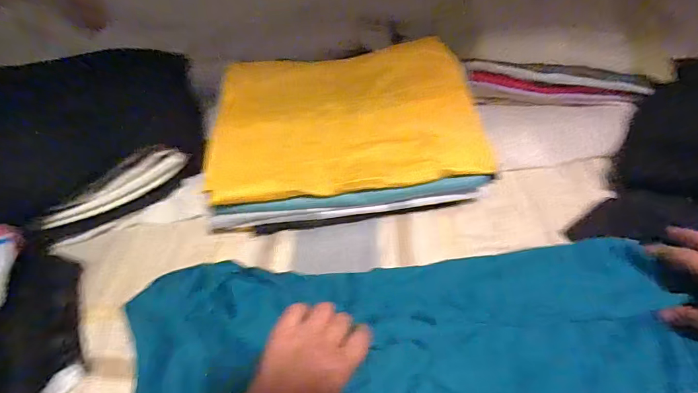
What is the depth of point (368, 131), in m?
0.514
